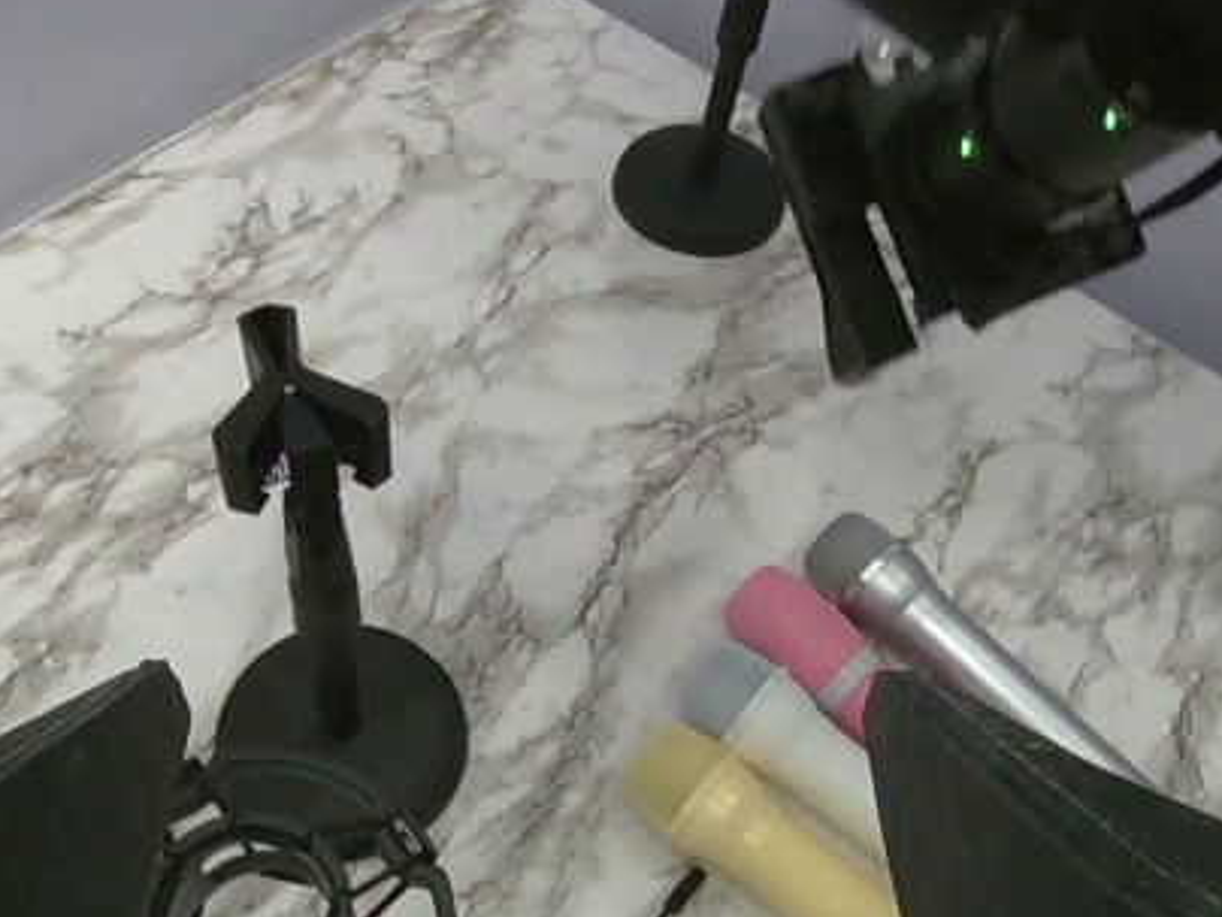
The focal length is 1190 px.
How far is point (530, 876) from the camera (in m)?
0.507
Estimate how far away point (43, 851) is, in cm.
11.1
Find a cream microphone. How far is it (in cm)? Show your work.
Position in the image: (691, 785)
Edges: (763, 907), (818, 842)
Size in pixels = sqrt((818 - 763)**2 + (907 - 842)**2) = 85 px
Actual size ~ 3.5 cm
Distance = focal length * actual size / size in pixels = 1190 * 3.5 / 85 = 49.0 cm
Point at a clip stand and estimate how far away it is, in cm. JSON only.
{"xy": [343, 715], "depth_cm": 49.4}
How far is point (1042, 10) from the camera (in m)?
0.295
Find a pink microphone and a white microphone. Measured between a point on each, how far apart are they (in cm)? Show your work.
Pink microphone: pixel (778, 618), depth ~ 54.5 cm
White microphone: pixel (745, 700), depth ~ 51.2 cm
Difference across the image ~ 3.9 cm
Depth difference = 54.5 - 51.2 = 3.3 cm
Straight-line distance = sqrt(difference across the image**2 + depth difference**2) = sqrt(3.9**2 + 3.3**2) = 5.1 cm
